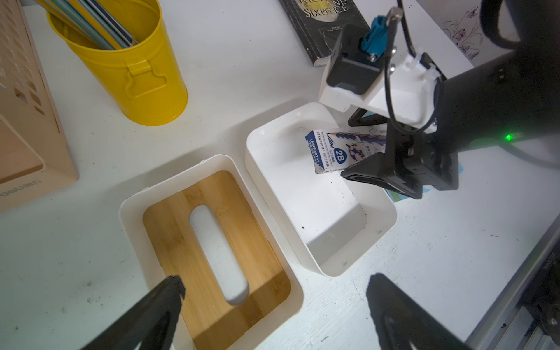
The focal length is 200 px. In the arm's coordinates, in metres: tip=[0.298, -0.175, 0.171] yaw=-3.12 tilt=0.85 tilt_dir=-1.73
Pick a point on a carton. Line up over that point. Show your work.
Carton: at (330, 152)
Spot straight below the gripper: (251, 265)
Gap right in the image: about 0.079 m
Gap up in the image: about 0.113 m
Image right, in the arm's axes = (cos(yaw), sin(yaw)) = (cos(-3.12), sin(-3.12)) = (-1.000, -0.022)
Image up, in the arm's axes = (-sin(yaw), cos(yaw)) = (0.022, -1.000)
Move = gap right * image right + gap up * image up = 0.079 * (-1.000, -0.022) + 0.113 * (0.022, -1.000) = (-0.077, -0.115) m
Target = tip + move = (0.298, -0.175) + (-0.077, -0.115) = (0.221, -0.290) m
Distance to move = sqrt((-0.077)^2 + (-0.115)^2) = 0.138 m
Lined up already (within 0.02 m)? 0.138 >= 0.02, so no
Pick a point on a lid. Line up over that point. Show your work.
Lid: at (181, 218)
Spot straight below the gripper: (251, 265)
Gap right in the image: about -0.087 m
Gap up in the image: about 0.051 m
Image right, in the arm's axes = (cos(yaw), sin(yaw)) = (cos(-3.12), sin(-3.12)) = (-1.000, -0.022)
Image up, in the arm's axes = (-sin(yaw), cos(yaw)) = (0.022, -1.000)
Move = gap right * image right + gap up * image up = -0.087 * (-1.000, -0.022) + 0.051 * (0.022, -1.000) = (0.088, -0.049) m
Target = tip + move = (0.298, -0.175) + (0.088, -0.049) = (0.386, -0.224) m
Distance to move = sqrt(0.088^2 + (-0.049)^2) = 0.101 m
Lined up already (within 0.02 m)? 0.101 >= 0.02, so no
